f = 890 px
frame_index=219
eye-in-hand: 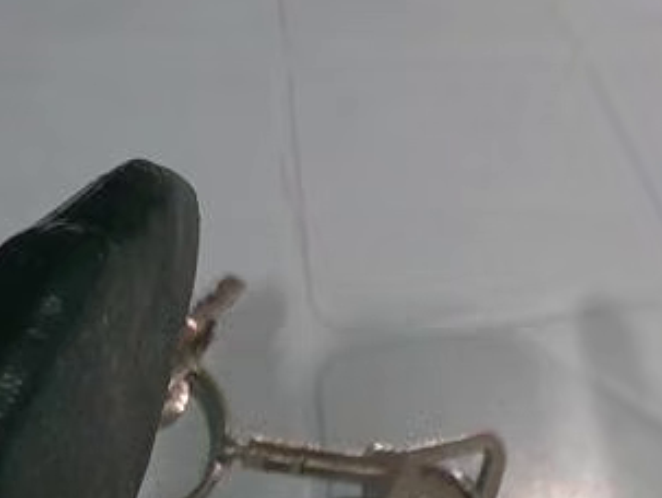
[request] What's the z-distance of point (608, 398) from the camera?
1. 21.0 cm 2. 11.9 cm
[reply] 1
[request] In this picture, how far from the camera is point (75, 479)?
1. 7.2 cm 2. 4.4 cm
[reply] 1
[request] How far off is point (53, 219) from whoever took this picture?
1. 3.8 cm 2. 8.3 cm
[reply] 2
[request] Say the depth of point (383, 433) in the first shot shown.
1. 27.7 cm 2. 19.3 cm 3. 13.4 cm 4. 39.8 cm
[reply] 2
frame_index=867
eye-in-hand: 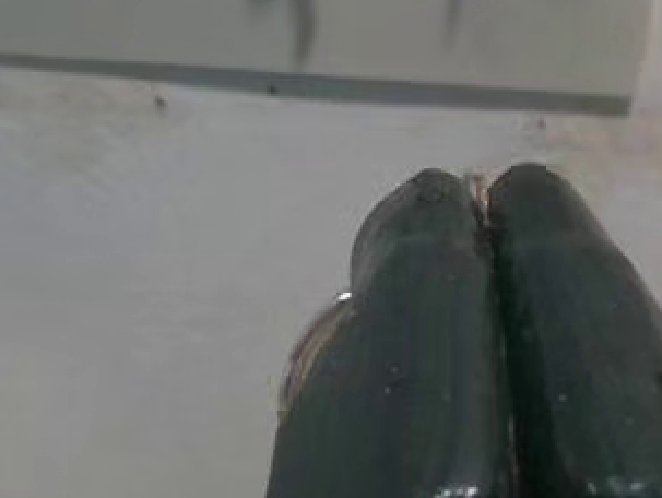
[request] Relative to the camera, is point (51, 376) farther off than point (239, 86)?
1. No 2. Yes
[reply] 2
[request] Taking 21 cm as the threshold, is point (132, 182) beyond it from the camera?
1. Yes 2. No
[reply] 1
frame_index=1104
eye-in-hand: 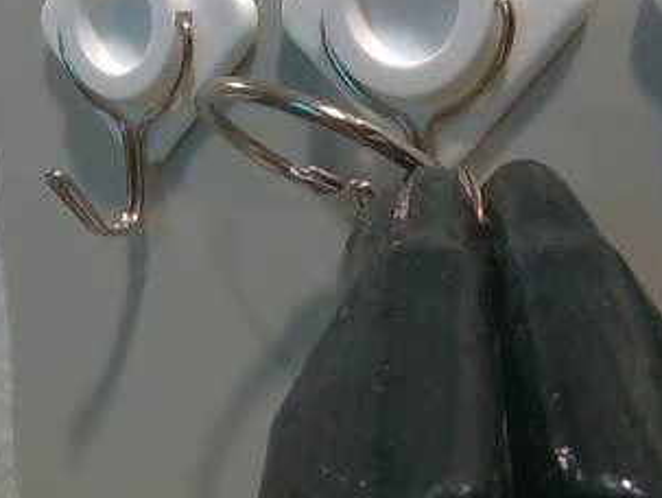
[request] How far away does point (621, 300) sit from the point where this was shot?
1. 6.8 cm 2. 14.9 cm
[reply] 1
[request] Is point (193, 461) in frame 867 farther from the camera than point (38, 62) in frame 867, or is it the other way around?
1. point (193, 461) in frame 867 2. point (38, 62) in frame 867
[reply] 1
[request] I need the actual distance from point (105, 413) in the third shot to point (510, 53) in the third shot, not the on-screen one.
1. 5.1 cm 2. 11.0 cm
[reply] 2
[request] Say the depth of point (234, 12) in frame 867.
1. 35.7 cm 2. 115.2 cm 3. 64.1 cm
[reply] 1
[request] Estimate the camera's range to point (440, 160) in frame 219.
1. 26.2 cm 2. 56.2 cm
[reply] 1
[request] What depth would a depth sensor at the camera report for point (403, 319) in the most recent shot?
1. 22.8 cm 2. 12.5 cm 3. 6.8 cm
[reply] 3
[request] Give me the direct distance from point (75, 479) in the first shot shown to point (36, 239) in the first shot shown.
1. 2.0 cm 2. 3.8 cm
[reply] 1
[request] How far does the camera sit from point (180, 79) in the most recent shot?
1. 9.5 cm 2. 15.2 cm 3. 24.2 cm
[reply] 2
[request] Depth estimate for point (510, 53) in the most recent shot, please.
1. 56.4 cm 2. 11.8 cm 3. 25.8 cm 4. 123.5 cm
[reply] 2
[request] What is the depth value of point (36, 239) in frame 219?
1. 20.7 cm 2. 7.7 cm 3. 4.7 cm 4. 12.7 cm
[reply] 2
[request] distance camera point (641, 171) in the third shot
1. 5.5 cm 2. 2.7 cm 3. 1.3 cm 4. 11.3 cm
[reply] 4
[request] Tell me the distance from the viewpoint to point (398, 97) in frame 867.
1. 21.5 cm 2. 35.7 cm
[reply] 2
